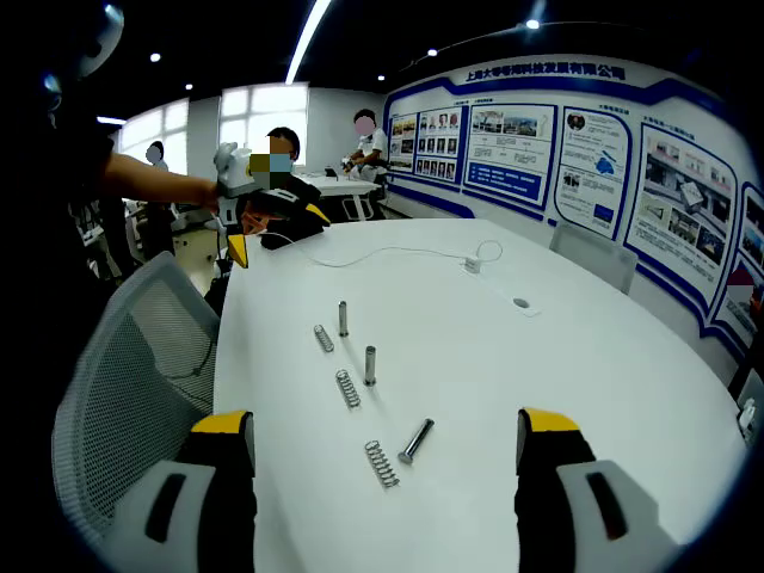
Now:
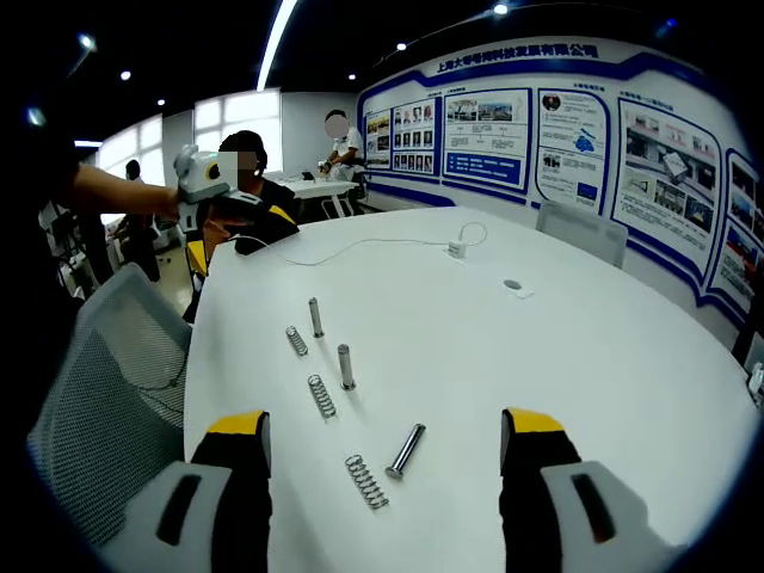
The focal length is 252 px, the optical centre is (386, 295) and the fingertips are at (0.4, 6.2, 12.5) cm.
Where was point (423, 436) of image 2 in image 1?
[432, 430]
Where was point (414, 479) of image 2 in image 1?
[422, 465]
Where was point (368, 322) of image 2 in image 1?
[389, 326]
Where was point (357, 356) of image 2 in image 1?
[379, 356]
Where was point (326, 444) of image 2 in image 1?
[349, 430]
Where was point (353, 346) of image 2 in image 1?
[376, 347]
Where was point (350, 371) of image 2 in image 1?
[373, 370]
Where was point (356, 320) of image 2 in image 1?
[379, 323]
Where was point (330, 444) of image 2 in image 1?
[352, 430]
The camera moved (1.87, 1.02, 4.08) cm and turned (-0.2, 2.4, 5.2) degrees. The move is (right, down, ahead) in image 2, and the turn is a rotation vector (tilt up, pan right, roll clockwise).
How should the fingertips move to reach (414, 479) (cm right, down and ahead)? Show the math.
Match in image 1: (422, 465)
Lens distortion: too large to triangulate
Estimated depth ≈ 17.3 cm
Right of the camera ≈ 2.4 cm
Down from the camera ≈ 15.7 cm
From the fingertips = (right, down, depth) − fingertips = (2.4, 15.7, 17.3) − (0.4, 6.2, 12.5) = (2.0, 9.5, 4.8) cm
Would the fingertips close on that exact spot? no
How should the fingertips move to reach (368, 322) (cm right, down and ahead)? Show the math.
Match in image 1: (389, 326)
Lens distortion: small
Corrected for the turn = (389, 326) rotated by (0.2, -2.4, -5.2) degrees = (381, 325)
Parallax in x = 381 − 368 = 13 px
Pixels from centre = 381 − 386 = -5 px
Depth = (focal length × move right − pixels from centre × move ahead) / parallax = (252 × 1.87 − (-5) × 4.08) / 13 = (471.24 − (-20.4)) / 13 = 491.64 / 13 = 37.8 cm
Right of the camera = (x − centre x) × depth / focal length = (368 − 386) × 37.8 / 252 = -2.7 cm
Down from the camera = (y − centre y) × depth / focal length = (322 − 295) × 37.8 / 252 = 4.0 cm
From the fingertips = (right, down, depth) − fingertips = (-2.7, 4.0, 37.8) − (0.4, 6.2, 12.5) = (-3.1, -2.2, 25.3) cm
Would the fingertips close on that exact spot? no
